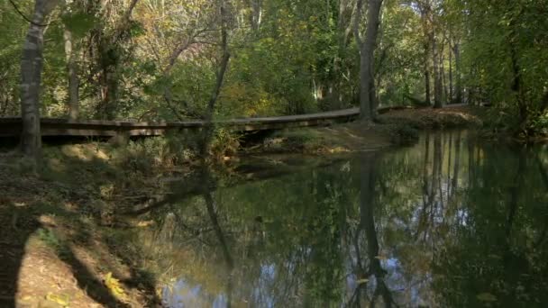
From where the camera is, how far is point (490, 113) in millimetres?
19891

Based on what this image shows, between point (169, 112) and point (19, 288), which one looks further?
point (169, 112)

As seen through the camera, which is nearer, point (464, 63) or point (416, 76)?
point (464, 63)

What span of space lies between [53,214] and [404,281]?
4.37 meters

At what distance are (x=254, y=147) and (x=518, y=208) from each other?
10423 millimetres

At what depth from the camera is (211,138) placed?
1502cm

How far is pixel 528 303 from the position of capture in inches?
199

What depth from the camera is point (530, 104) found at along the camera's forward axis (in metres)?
17.8

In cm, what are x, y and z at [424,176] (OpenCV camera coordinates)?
(396, 58, 1306)

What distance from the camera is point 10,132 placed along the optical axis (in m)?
9.59

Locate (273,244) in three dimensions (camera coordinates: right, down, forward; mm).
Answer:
(-7, 1336, 7344)

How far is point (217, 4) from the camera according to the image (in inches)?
763

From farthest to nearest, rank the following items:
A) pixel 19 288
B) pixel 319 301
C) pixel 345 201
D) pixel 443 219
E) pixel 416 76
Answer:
pixel 416 76, pixel 345 201, pixel 443 219, pixel 319 301, pixel 19 288

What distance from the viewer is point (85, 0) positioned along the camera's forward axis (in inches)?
476

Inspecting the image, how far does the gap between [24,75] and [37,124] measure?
2.82 feet

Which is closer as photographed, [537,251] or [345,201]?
[537,251]

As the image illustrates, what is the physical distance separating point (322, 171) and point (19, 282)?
10443mm

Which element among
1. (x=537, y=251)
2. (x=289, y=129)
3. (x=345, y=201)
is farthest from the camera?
(x=289, y=129)

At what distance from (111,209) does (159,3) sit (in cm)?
1512

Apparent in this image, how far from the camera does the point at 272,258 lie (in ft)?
22.3

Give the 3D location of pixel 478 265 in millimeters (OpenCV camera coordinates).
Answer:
(2550, 1390, 6219)

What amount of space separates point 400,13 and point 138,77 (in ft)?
72.8

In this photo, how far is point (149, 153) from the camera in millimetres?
12688
